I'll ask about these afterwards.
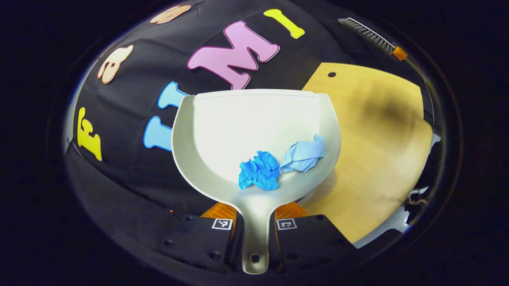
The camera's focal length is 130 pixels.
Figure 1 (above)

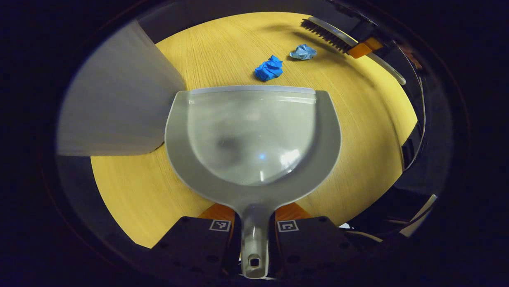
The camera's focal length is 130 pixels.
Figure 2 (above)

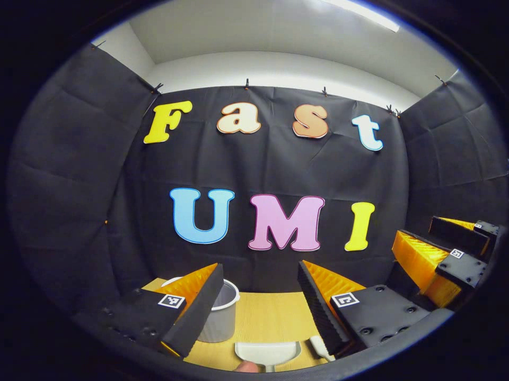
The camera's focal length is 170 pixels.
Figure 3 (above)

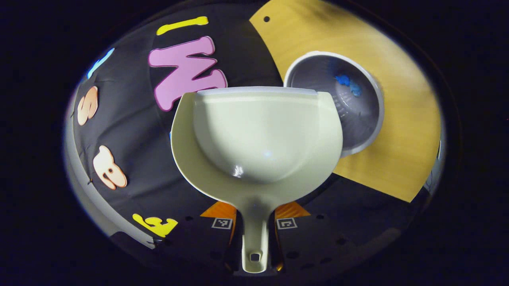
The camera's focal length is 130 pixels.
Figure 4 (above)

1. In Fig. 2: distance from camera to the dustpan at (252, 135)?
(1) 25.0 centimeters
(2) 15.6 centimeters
2
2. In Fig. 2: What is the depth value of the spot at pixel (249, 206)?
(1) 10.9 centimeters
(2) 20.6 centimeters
1
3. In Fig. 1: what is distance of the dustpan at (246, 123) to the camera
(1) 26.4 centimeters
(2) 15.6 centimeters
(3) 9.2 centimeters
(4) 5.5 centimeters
2
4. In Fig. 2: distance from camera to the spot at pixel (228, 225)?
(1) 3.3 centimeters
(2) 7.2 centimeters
2
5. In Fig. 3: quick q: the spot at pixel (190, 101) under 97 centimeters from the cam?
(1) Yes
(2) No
1
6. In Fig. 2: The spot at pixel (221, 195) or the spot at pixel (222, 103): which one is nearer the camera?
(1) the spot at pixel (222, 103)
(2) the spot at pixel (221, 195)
2
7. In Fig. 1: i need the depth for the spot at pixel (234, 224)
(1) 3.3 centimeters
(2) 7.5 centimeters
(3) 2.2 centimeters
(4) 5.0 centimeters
2
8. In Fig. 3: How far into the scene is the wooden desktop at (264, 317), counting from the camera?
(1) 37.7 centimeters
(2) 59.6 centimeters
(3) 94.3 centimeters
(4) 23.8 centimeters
1
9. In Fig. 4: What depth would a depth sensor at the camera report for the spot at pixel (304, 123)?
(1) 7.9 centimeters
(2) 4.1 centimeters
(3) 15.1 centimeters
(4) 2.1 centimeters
3
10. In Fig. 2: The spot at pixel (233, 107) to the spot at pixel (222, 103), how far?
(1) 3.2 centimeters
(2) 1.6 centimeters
2
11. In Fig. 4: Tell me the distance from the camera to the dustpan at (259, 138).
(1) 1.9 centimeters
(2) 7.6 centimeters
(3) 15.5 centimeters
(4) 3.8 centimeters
3
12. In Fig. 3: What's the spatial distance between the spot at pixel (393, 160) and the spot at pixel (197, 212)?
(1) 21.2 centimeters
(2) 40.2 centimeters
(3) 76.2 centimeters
3
